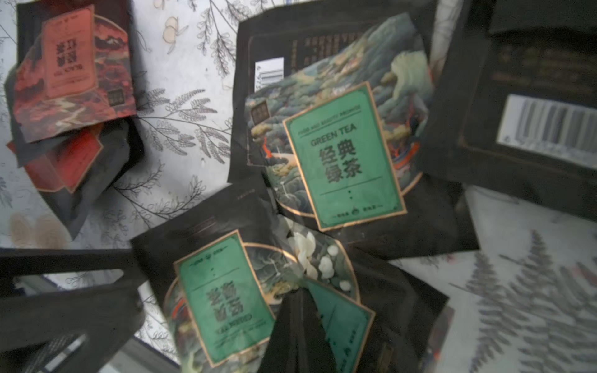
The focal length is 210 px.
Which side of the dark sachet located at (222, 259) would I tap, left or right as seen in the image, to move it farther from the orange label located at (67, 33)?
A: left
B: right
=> A: left
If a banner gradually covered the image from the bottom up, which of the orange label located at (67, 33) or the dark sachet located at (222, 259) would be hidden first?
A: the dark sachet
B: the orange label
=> A: the dark sachet
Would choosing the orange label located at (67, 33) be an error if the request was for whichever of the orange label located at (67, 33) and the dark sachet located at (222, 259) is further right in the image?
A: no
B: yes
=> B: yes
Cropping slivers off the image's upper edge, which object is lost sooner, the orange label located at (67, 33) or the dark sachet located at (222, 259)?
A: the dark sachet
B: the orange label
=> B: the orange label
